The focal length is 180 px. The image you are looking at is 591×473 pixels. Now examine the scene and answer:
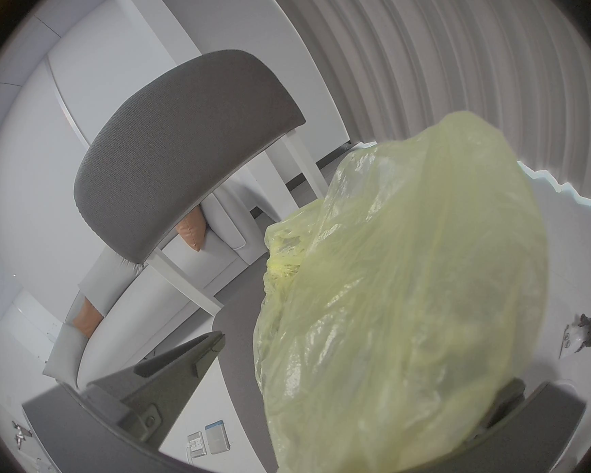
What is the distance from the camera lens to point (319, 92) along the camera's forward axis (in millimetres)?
1408

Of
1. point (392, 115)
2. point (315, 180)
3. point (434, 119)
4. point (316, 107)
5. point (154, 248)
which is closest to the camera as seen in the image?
point (154, 248)

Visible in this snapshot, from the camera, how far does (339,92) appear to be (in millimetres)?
1375

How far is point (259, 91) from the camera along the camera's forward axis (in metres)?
0.24

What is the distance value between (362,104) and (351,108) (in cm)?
15.3

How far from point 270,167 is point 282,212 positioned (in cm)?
24.7

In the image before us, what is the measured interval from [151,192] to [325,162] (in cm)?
174.1

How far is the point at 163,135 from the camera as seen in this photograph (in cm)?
19.2

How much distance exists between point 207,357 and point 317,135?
6.036 feet

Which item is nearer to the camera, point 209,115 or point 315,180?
point 209,115

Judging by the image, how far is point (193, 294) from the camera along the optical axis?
0.29 m

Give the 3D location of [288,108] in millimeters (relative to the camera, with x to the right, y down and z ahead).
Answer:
(-13, -223, 268)

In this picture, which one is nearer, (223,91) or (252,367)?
(252,367)

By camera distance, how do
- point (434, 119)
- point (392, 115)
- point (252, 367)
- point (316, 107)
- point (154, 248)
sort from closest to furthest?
point (252, 367), point (154, 248), point (434, 119), point (392, 115), point (316, 107)

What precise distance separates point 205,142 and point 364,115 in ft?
5.53

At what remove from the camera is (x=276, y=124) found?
26.5cm

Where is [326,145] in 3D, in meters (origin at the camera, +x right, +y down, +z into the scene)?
(0.310, -0.915, 1.653)

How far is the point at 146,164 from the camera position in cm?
19.0

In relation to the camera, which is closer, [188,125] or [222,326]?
[188,125]

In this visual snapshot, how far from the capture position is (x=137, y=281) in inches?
27.63

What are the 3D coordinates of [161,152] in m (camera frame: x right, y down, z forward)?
(-0.186, -0.118, 0.196)

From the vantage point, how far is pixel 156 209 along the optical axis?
0.688ft

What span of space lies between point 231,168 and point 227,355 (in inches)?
10.94
